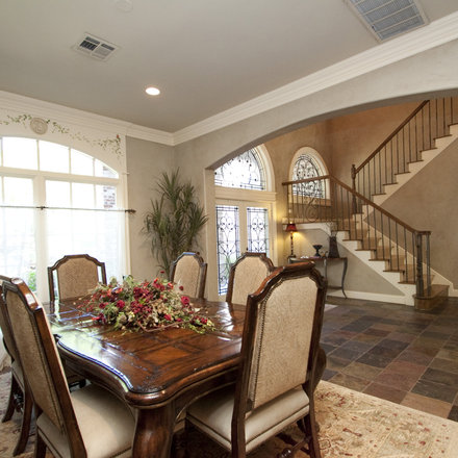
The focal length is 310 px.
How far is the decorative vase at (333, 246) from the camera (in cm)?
553.1
